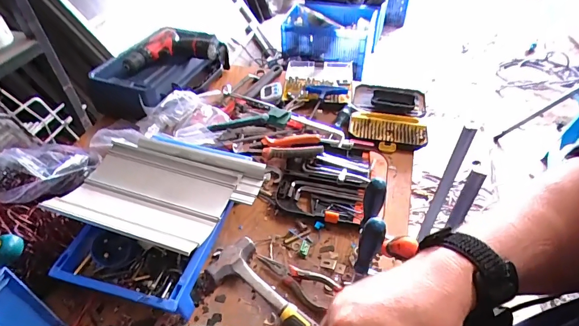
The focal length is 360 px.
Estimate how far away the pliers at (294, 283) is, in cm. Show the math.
Edges: (256, 255), (342, 288)
Actual size across the line of sight ≈ 15.7 cm
Apparent size = √((342 - 256)² + (288 - 255)²) = 92 px
Depth = focal length · actual size / apparent size = 360 · 15.7 / 92 = 61.4 cm
